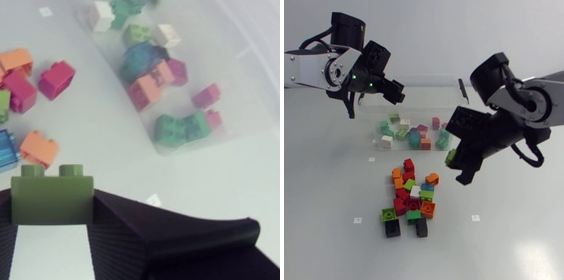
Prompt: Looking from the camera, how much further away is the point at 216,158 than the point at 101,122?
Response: around 77 millimeters

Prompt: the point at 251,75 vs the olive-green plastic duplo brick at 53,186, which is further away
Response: the point at 251,75

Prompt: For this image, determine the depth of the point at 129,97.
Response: around 293 millimeters

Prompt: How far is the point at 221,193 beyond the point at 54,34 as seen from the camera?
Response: around 59 millimeters

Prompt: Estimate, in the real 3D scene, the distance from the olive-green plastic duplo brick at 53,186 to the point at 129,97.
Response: around 219 millimeters

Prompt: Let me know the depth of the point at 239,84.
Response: around 152 millimeters

